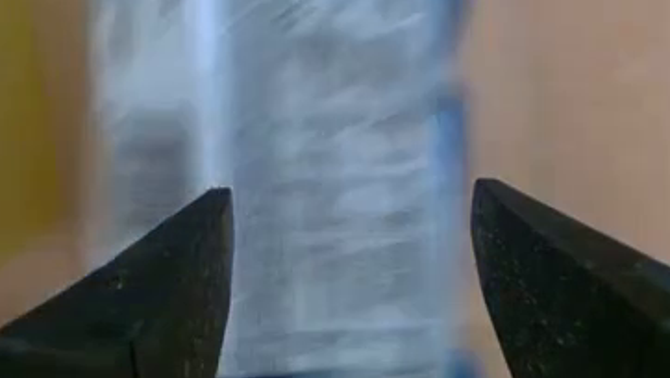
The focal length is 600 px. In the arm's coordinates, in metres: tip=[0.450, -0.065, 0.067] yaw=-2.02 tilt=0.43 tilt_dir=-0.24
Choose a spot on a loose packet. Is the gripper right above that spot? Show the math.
Loose packet: at (284, 138)
Where the gripper would land: (349, 191)
Offset right in the image ~ -0.016 m
Offset up in the image ~ 0.015 m
Image right, in the arm's axes = (cos(yaw), sin(yaw)) = (cos(-2.02), sin(-2.02)) = (-0.434, -0.901)
Image up, in the arm's axes = (-sin(yaw), cos(yaw)) = (0.901, -0.434)
Move = offset right * image right + offset up * image up = -0.016 * (-0.434, -0.901) + 0.015 * (0.901, -0.434) = (0.020, 0.008) m
Target = tip + move = (0.450, -0.065) + (0.020, 0.008) = (0.470, -0.057) m
Length of the move = sqrt(0.020**2 + 0.008**2) = 0.022 m
Lined up (within 0.02 m)? 0.022 >= 0.02, so no
